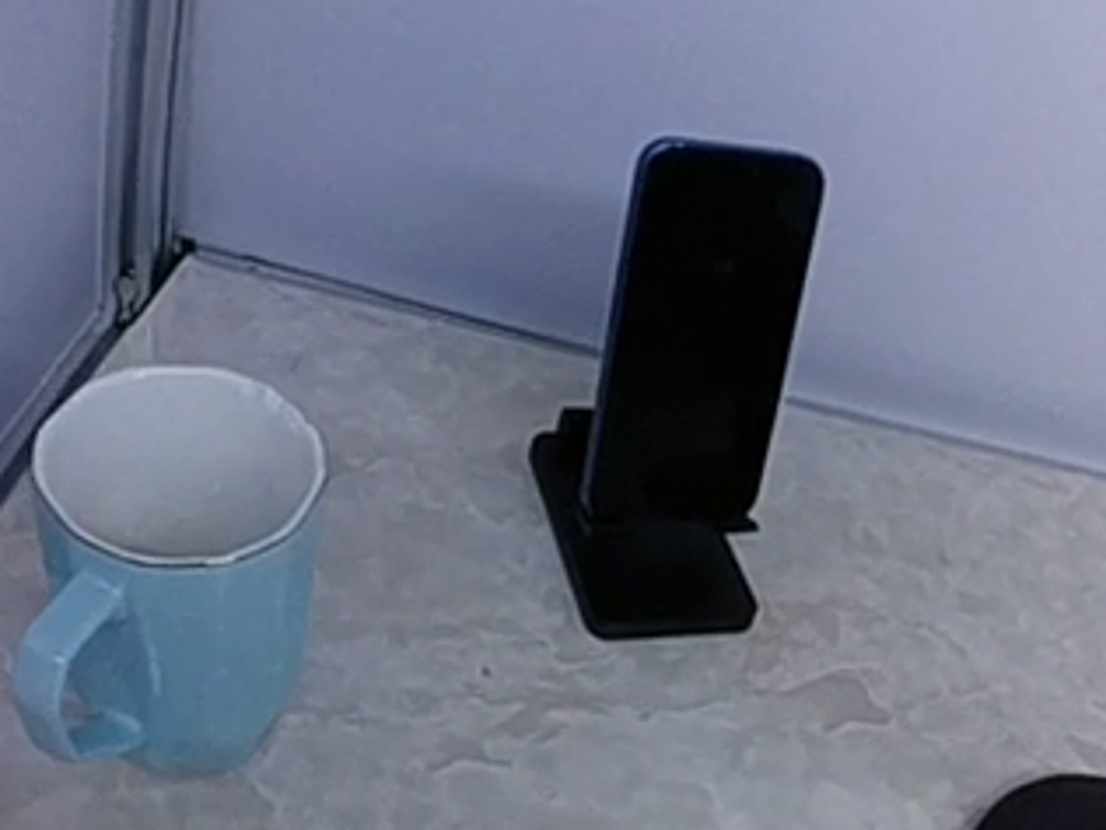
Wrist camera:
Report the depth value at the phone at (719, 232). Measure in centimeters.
about 43.1 cm
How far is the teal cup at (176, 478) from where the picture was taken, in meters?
about 0.353 m
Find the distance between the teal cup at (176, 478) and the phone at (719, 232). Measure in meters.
about 0.200 m
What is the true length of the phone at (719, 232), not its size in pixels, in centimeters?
about 14.4 cm
